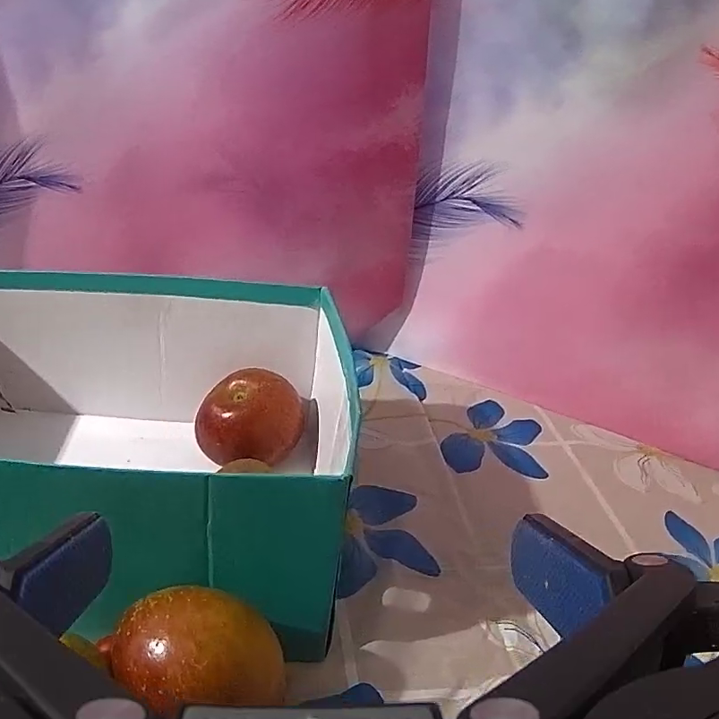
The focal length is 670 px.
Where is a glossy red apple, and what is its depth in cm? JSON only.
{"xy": [252, 413], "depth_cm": 40.8}
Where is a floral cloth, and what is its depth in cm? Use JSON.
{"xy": [456, 591], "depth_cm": 34.1}
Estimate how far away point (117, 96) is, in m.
0.466
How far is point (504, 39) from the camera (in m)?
0.470
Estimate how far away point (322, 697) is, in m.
0.274
